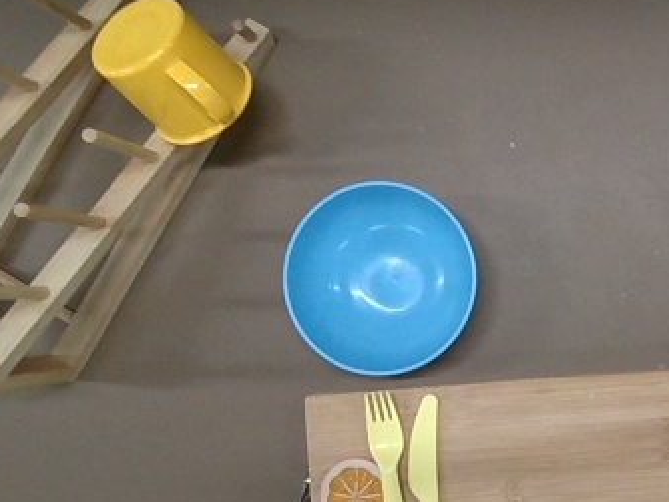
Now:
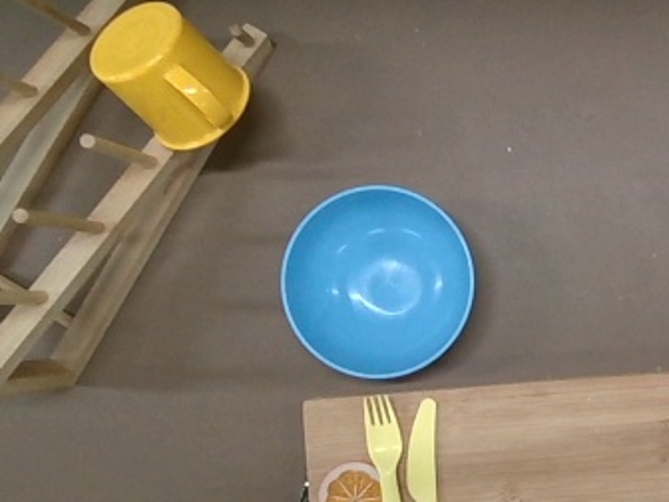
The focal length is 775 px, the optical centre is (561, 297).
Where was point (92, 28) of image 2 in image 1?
[94, 23]
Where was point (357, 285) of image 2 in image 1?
[359, 282]
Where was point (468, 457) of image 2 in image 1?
[470, 454]
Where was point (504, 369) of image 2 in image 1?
[506, 366]
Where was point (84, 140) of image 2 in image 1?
[85, 135]
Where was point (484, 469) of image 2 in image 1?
[486, 466]
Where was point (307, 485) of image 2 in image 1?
[308, 481]
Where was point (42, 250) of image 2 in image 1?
[43, 245]
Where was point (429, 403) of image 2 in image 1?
[430, 400]
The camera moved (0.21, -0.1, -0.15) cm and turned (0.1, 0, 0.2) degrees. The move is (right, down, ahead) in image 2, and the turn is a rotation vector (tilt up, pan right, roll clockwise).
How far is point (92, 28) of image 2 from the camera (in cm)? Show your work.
Match in image 1: (94, 23)
Lens distortion: small
With the camera's turn undone = (94, 23) rotated by (-0.1, 0, -0.2) degrees = (93, 26)
Disparity in y = 26 − 28 = -2 px, too small to triangulate
Depth ≈ 55.9 cm
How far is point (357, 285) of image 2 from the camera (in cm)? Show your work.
Match in image 1: (359, 282)
Lens distortion: small
With the camera's turn undone = (359, 282) rotated by (-0.1, 0, -0.2) degrees = (359, 284)
Disparity in x = 359 − 357 = 2 px, too small to triangulate
Depth ≈ 58.0 cm
